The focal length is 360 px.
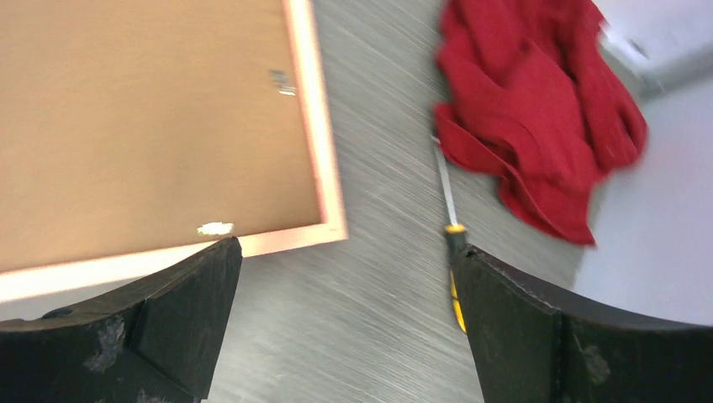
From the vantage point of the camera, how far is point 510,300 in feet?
0.32

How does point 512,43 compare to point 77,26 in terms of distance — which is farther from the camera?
point 512,43

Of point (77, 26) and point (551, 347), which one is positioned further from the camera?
point (77, 26)

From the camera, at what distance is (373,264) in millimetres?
324

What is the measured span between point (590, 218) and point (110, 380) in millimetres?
463

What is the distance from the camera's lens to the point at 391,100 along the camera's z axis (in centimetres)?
35.0

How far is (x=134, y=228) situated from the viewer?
0.27 meters

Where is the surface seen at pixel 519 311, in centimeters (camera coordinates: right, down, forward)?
(4.3, 2.7, 9.2)

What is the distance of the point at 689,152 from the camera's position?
382 mm

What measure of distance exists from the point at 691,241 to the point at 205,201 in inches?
17.06

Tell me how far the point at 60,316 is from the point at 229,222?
220 mm

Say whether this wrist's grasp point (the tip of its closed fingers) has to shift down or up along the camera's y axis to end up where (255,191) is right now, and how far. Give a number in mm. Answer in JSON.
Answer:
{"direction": "up", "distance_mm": 31}

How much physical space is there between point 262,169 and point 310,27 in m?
0.14

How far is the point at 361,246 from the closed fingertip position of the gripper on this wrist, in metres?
0.17

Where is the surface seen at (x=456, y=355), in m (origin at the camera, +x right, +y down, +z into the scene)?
(0.097, 0.139, 0.336)

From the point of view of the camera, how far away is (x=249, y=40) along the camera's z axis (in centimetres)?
31.5

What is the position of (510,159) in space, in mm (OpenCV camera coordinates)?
(146, -43, 335)

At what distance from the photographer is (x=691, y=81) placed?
42.5 centimetres

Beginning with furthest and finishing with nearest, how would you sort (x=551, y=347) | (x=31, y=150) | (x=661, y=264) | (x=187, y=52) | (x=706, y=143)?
1. (x=706, y=143)
2. (x=661, y=264)
3. (x=187, y=52)
4. (x=31, y=150)
5. (x=551, y=347)

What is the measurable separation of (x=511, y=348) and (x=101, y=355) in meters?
0.10

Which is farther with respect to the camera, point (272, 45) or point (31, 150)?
point (272, 45)

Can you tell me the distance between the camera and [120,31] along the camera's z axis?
11.24 inches

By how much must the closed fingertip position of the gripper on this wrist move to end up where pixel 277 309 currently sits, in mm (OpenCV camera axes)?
(-57, 66, 145)

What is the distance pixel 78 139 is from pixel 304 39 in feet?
0.65

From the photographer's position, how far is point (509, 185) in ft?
1.14

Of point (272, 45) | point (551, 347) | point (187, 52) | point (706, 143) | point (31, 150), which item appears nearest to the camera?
point (551, 347)

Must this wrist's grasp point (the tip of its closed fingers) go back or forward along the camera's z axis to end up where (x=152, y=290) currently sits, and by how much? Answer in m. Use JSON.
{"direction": "back", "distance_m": 0.056}
